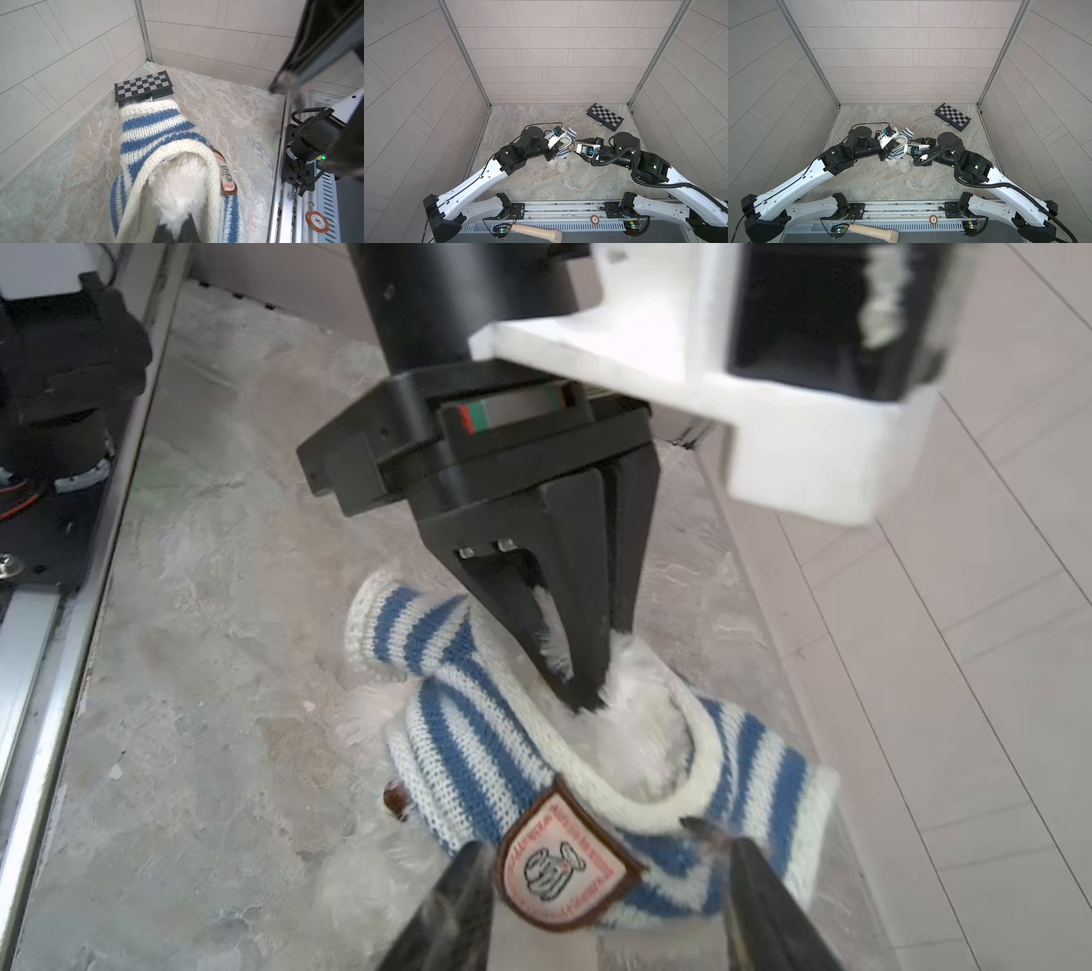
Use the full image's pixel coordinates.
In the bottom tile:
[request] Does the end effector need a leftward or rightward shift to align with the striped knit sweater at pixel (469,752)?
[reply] Left.
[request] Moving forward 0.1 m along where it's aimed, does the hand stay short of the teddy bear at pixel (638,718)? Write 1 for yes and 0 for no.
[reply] 0
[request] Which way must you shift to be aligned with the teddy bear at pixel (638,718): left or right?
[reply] Right.
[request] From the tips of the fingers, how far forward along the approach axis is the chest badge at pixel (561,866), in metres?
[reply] 0.03 m.
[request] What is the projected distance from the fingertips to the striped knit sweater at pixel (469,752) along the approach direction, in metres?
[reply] 0.06 m.
